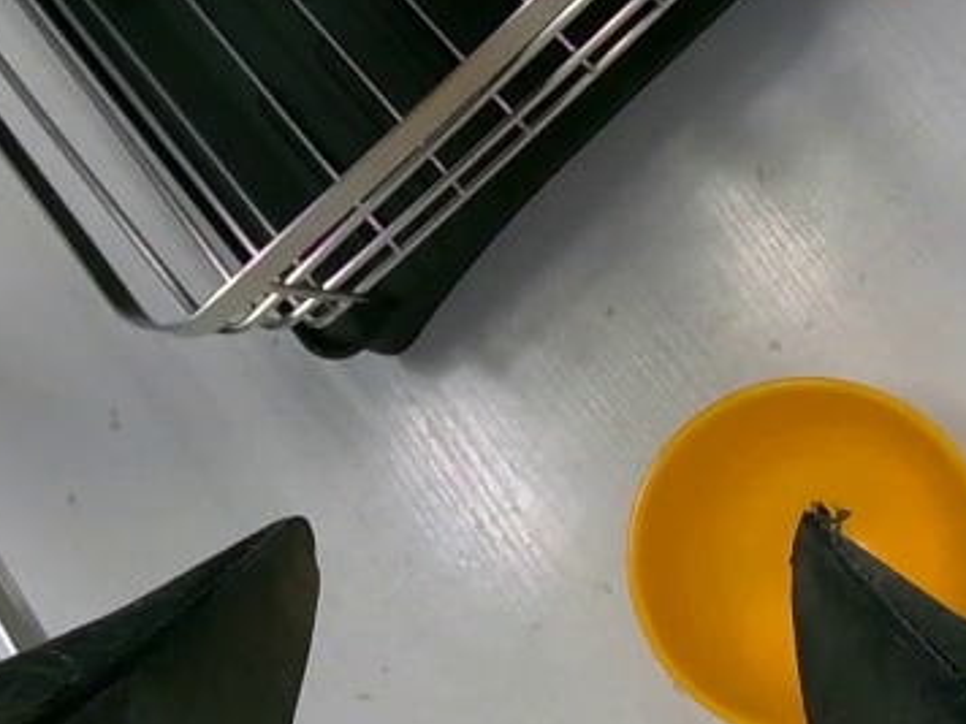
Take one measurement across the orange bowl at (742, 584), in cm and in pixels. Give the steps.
Physical size ≈ 11.2 cm
Edge pixels: (650, 643), (957, 444)
Size in pixels = √((957 - 650)² + (643 - 444)²) = 366 px
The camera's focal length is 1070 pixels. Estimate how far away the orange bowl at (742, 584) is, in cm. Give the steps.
Depth = focal length × physical size / size in pixels = 1070 × 11.2 / 366 = 32.7 cm
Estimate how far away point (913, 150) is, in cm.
38.1
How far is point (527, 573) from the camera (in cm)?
40.8
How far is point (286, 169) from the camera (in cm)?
41.2
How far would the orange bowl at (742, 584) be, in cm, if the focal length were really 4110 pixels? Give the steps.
Depth = focal length × physical size / size in pixels = 4110 × 11.2 / 366 = 125.8 cm
